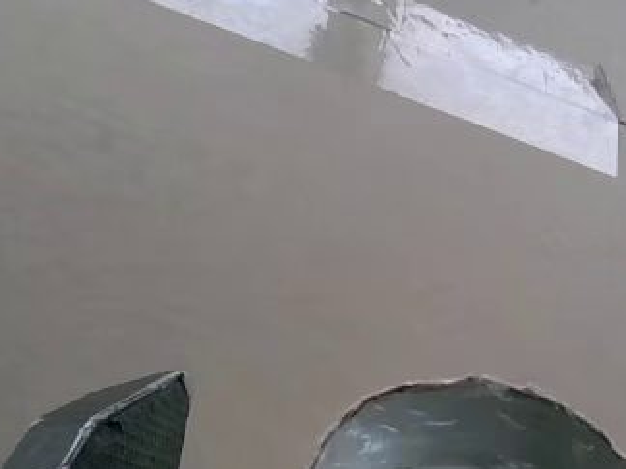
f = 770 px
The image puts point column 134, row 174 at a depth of 19.6 centimetres.
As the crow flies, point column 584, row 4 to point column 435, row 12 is 7.2 centimetres.
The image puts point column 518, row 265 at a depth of 20.7 centimetres.
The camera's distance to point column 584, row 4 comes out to 30.9 centimetres.
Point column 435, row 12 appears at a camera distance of 28.3 centimetres.
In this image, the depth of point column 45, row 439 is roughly 7.4 centimetres.
